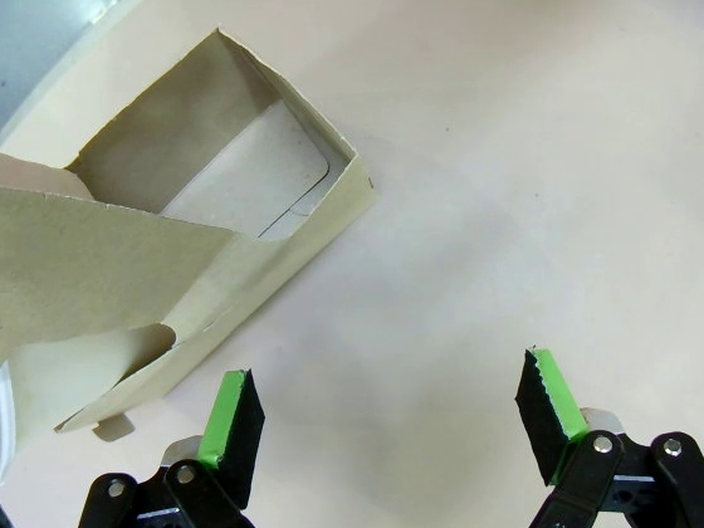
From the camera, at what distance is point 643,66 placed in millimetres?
216

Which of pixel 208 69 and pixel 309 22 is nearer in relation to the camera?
pixel 208 69

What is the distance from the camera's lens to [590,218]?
0.220 meters

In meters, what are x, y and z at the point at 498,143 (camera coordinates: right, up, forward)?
(0.078, 0.064, 0.230)

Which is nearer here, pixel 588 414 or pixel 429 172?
pixel 588 414

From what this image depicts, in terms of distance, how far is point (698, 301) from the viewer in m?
0.206

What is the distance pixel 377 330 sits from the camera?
236 mm

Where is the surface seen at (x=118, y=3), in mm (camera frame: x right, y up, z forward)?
(-876, 966, 1349)

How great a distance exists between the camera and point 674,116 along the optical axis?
212 millimetres

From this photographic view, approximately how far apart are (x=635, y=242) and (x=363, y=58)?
18.4cm

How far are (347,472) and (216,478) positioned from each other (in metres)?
0.163

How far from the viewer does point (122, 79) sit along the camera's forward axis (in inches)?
10.71

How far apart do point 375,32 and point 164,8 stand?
157 mm

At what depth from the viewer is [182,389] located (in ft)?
0.832

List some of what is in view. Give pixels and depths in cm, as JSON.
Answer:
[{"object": "carrier", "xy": [277, 177], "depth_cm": 24.9}]

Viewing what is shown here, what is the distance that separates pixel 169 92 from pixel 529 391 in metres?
0.180

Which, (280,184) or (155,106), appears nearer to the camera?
(155,106)

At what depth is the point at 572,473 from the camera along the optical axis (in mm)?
78
